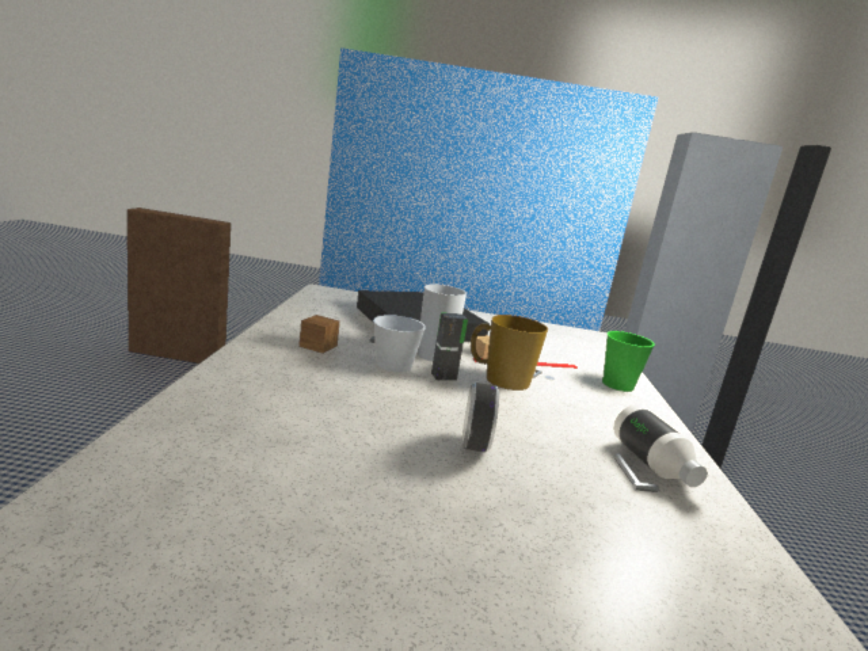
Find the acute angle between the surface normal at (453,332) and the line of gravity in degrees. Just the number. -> 90
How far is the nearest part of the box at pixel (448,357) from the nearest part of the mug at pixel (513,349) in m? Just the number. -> 0.03
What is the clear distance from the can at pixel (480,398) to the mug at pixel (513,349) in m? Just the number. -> 0.17
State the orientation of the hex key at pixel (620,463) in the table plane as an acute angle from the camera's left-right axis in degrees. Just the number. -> 87
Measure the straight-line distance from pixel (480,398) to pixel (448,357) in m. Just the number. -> 0.23
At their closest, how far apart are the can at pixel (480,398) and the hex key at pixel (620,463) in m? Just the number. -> 0.17
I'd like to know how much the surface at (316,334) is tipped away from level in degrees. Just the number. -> 90
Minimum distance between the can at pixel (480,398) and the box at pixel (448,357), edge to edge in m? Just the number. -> 0.16
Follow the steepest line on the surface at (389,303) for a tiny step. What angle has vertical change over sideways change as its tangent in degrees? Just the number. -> 0
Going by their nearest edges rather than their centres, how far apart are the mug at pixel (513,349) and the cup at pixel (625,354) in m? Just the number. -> 0.13
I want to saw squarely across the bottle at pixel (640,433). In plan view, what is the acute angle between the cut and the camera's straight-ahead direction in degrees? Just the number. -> 75
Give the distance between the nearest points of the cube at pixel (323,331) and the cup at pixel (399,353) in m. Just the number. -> 0.08
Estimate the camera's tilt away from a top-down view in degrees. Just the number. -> 73
